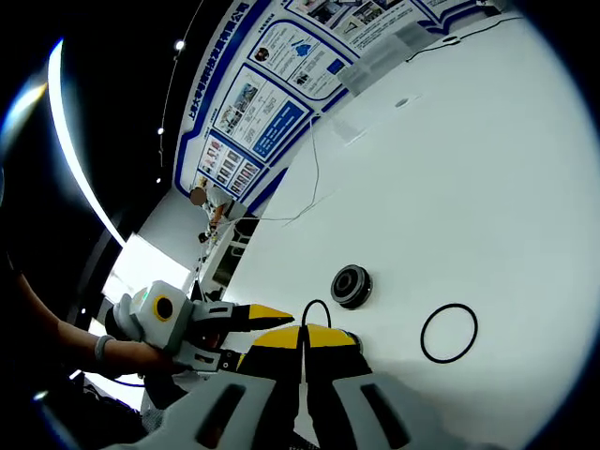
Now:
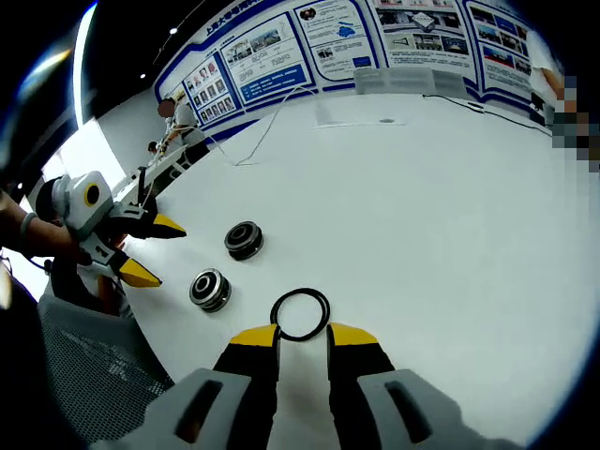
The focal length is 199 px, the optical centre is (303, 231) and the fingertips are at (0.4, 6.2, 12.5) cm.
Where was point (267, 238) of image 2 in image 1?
[374, 274]
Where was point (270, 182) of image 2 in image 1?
[341, 217]
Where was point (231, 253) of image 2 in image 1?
[344, 305]
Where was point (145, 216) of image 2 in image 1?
[236, 310]
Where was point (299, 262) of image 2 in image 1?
[420, 283]
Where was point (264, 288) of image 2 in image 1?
[401, 325]
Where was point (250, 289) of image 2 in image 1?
[384, 333]
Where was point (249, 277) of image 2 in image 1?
[376, 322]
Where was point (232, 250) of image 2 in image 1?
[345, 302]
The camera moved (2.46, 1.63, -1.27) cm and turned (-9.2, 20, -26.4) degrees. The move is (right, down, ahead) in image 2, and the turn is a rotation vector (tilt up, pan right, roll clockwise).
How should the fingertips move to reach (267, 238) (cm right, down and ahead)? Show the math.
Same point in image 1: (374, 274)
Lens distortion: too large to triangulate
Estimated depth: about 21.9 cm
Right of the camera = (x - centre x) * depth / focal length = (267 - 303) * 21.9 / 199 = -4.0 cm
Down from the camera = (y - centre y) * depth / focal length = (238 - 231) * 21.9 / 199 = 0.8 cm
From the fingertips = (right, down, depth) - fingertips = (-4.0, 0.8, 21.9) - (0.4, 6.2, 12.5) = (-4.4, -5.4, 9.4) cm
Between the fingers? no
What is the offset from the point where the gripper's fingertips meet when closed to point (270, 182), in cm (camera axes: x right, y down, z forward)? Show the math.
Same point in image 1: (341, 217)
Lens distortion: too large to triangulate
Estimated depth: about 32.0 cm
Right of the camera: about -5.5 cm
Down from the camera: about -8.2 cm
From the fingertips = (right, down, depth) - fingertips = (-5.5, -8.2, 32.0) - (0.4, 6.2, 12.5) = (-5.9, -14.4, 19.5) cm
Between the fingers? no
